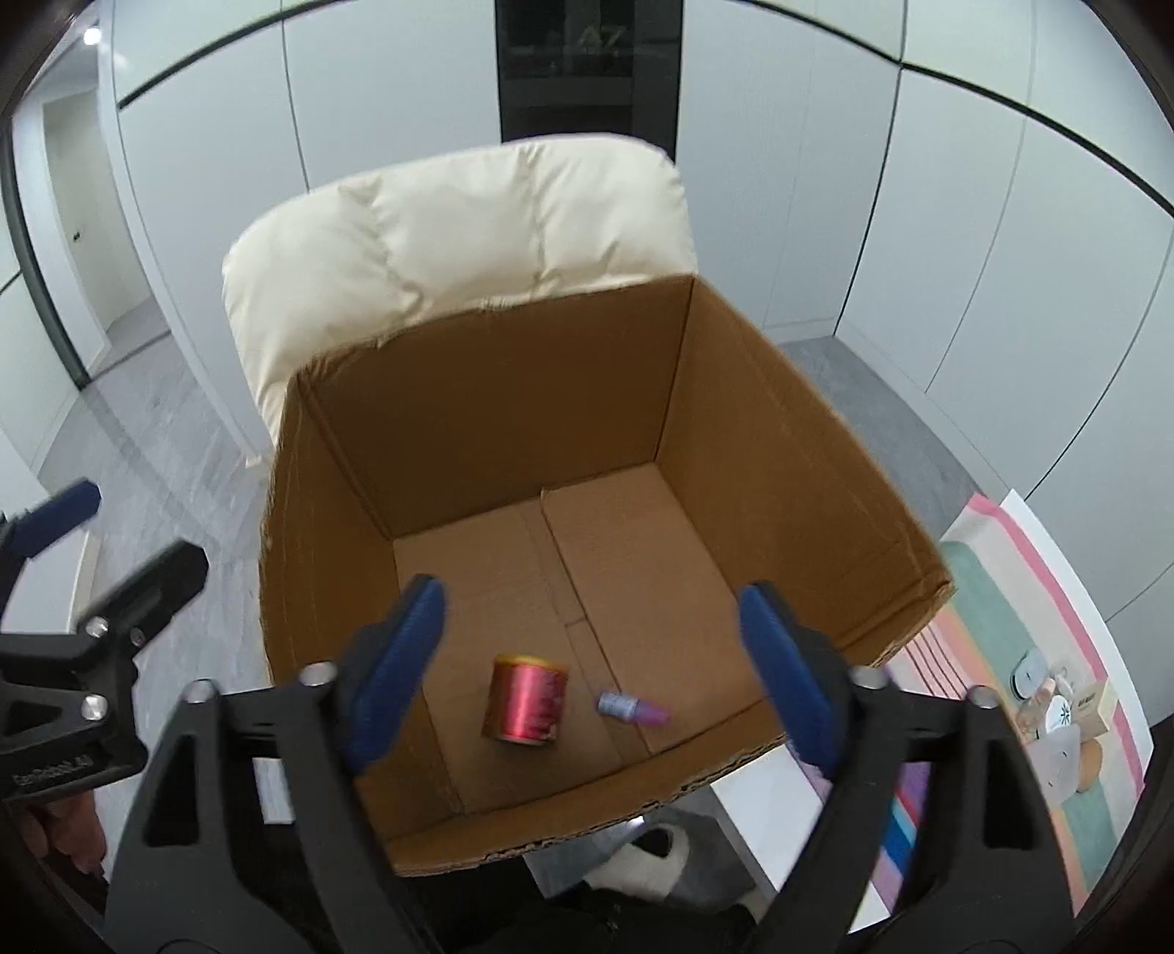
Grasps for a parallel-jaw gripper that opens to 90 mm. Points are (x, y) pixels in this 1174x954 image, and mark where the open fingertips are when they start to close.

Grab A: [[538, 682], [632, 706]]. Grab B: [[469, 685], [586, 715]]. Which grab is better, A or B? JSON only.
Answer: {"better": "B", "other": "finger_hits_object"}

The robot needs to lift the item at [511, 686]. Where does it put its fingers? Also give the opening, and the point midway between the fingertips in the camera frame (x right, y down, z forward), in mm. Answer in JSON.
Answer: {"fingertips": [[478, 696], [576, 713]], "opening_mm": 73, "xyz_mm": [-45, 176, 291]}

